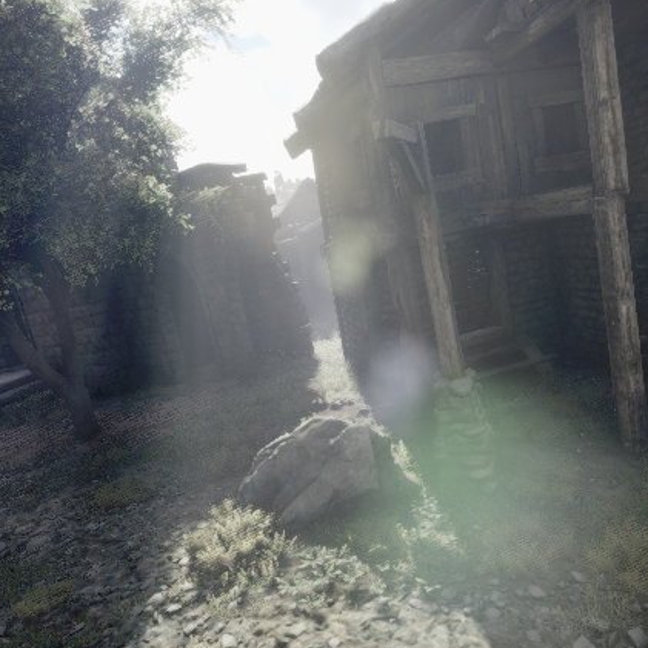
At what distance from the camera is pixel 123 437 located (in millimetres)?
11860

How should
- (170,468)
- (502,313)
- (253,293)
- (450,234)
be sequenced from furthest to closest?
1. (253,293)
2. (502,313)
3. (170,468)
4. (450,234)

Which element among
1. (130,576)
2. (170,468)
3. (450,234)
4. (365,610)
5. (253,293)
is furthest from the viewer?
(253,293)

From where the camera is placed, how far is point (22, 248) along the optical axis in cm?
1229

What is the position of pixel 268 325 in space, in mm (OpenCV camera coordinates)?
(-2062, 35, 19419)

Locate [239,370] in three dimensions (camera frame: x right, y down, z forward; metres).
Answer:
(-2.68, 1.48, 16.45)

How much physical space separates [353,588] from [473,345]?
24.2 feet

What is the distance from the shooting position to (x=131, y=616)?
5629 millimetres

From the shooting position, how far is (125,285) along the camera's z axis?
17587 mm

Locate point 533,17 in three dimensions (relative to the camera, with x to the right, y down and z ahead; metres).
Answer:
(3.25, -4.74, 7.22)

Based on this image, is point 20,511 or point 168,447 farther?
point 168,447

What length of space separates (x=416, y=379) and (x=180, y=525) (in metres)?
4.48

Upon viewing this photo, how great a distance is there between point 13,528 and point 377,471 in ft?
19.2

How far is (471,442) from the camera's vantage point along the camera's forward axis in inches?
272

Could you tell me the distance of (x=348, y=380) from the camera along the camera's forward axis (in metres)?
12.8

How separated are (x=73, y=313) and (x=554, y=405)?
1523 centimetres

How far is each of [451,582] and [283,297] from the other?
14.3 metres

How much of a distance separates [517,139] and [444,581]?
754cm

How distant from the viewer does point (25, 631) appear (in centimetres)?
577

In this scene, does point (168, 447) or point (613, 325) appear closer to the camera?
point (613, 325)

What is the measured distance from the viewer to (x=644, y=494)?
19.2ft

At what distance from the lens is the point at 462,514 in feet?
21.5

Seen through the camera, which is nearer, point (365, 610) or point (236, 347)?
point (365, 610)
